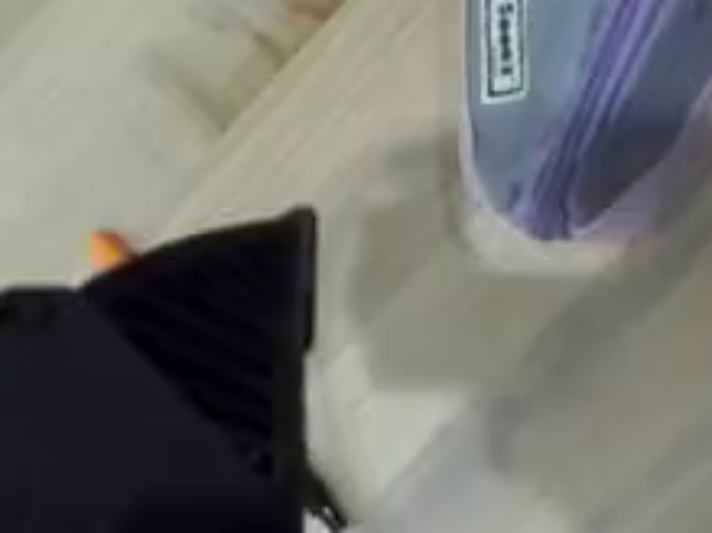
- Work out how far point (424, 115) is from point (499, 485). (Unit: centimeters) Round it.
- Around 14 cm, point to point.
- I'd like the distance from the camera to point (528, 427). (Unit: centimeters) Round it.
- Maybe 44 cm.
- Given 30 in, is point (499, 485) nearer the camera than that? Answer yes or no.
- yes
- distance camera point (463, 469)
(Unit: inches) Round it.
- 18 in or so.
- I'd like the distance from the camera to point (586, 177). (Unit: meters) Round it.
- The camera is 0.37 m from point (586, 177).
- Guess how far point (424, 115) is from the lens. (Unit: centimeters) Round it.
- Depth: 44 cm.
